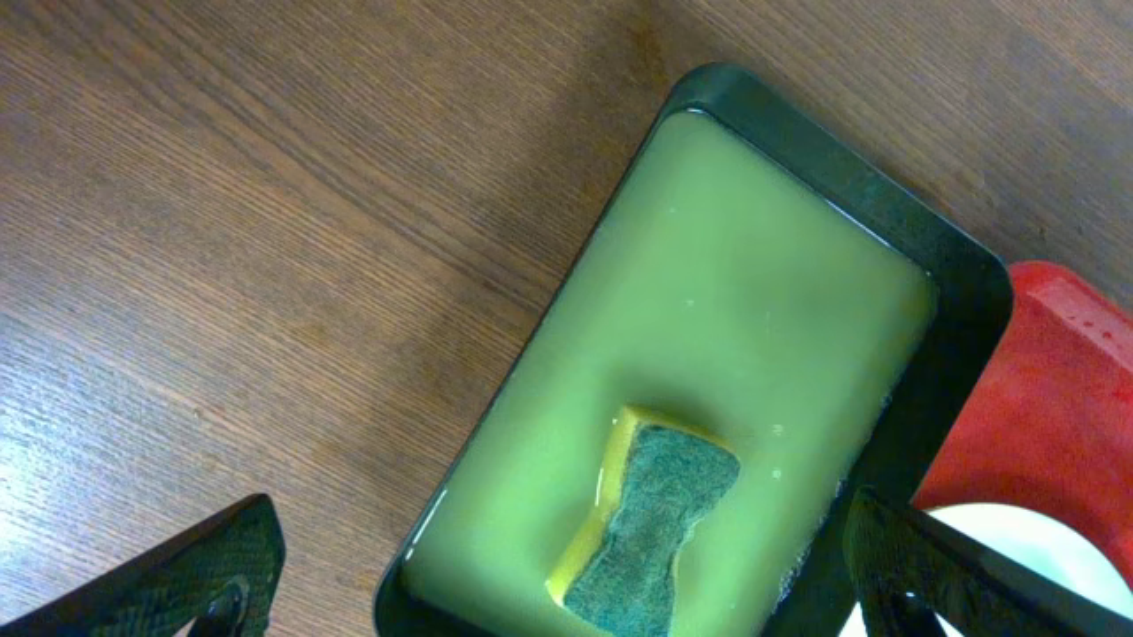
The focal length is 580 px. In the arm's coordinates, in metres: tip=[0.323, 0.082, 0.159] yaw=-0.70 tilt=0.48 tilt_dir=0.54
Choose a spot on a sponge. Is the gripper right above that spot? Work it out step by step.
Sponge: pixel (670, 468)
Going straight down, the gripper lands at: (504, 392)
Gap right in the picture ≈ 0.070 m
Gap up in the picture ≈ -0.030 m
Picture right, in the arm's axes = (cos(yaw), sin(yaw)) = (cos(-0.70), sin(-0.70)) = (0.765, -0.644)
Picture up, in the arm's axes = (-sin(yaw), cos(yaw)) = (0.644, 0.765)
Move = gap right × picture right + gap up × picture up = 0.070 × (0.765, -0.644) + (-0.030) × (0.644, 0.765) = (0.034, -0.068) m
Goal = tip + move = (0.323, 0.082) + (0.034, -0.068) = (0.357, 0.014) m
Distance to move = √(0.034² + (-0.068)²) = 0.076 m
Lined up (within 0.02 m)? 0.076 ≥ 0.02, so no
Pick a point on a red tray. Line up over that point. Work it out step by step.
Red tray: pixel (1036, 453)
Going straight down, the gripper lands at: (504, 392)
Gap right in the picture ≈ 0.293 m
Gap up in the picture ≈ -0.039 m
Picture right, in the arm's axes = (cos(yaw), sin(yaw)) = (cos(-0.70), sin(-0.70)) = (0.765, -0.644)
Picture up, in the arm's axes = (-sin(yaw), cos(yaw)) = (0.644, 0.765)
Move = gap right × picture right + gap up × picture up = 0.293 × (0.765, -0.644) + (-0.039) × (0.644, 0.765) = (0.199, -0.219) m
Goal = tip + move = (0.323, 0.082) + (0.199, -0.219) = (0.522, -0.137) m
Distance to move = √(0.199² + (-0.219)²) = 0.296 m
Lined up to begin with (within 0.02 m)? 0.296 ≥ 0.02, so no
